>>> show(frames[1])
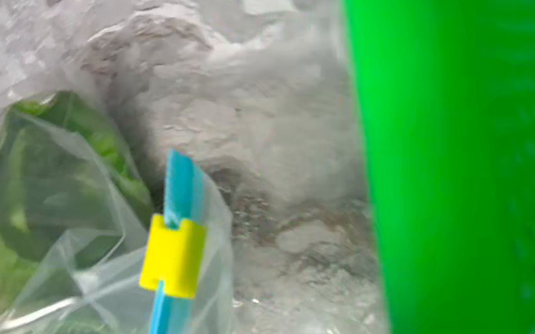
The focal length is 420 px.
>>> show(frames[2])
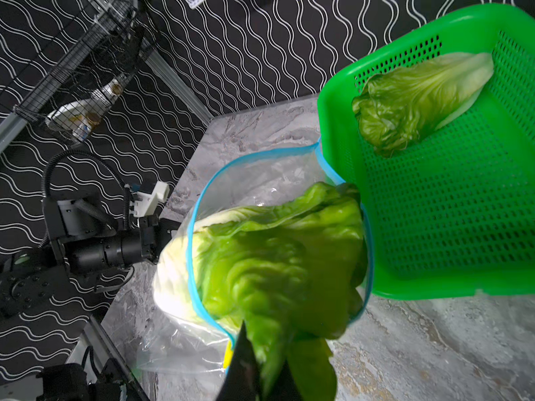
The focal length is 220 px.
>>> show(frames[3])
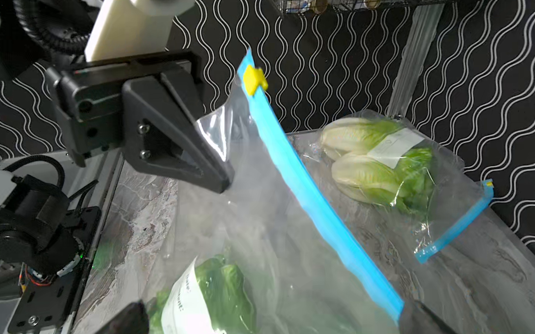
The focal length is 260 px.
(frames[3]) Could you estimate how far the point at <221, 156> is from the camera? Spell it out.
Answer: seven inches
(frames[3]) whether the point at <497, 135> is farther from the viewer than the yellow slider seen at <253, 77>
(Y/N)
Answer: Y
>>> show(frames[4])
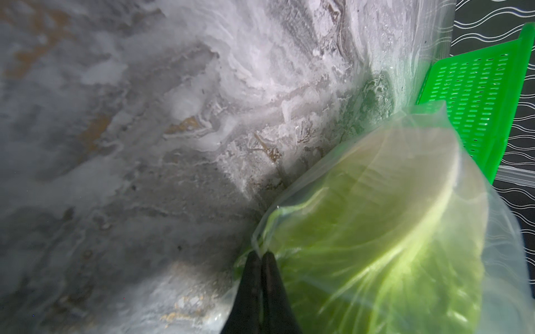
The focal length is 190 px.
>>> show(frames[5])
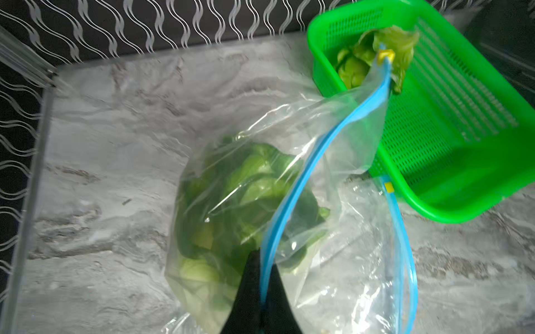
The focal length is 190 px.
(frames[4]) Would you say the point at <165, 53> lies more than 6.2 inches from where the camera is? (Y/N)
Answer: N
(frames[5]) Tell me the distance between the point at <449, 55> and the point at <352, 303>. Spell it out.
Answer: eighteen inches
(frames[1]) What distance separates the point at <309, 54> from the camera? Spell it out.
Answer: nine inches
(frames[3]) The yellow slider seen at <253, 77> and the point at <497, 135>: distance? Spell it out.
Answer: twenty-two inches
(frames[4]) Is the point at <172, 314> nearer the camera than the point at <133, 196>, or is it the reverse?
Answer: the point at <133, 196>
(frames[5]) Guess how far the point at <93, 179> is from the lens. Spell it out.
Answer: thirteen inches
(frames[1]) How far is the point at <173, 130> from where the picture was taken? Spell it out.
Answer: ten inches
